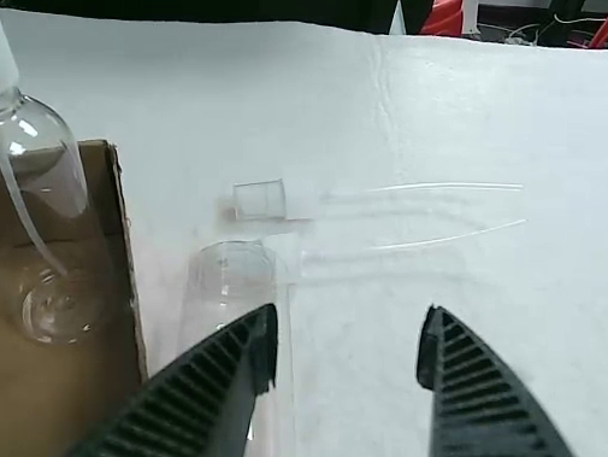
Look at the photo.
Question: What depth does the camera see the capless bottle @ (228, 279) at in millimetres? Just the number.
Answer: 250

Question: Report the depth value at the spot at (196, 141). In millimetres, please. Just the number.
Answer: 324

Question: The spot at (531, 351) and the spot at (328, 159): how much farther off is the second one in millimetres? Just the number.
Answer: 85

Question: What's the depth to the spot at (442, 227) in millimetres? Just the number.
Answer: 290

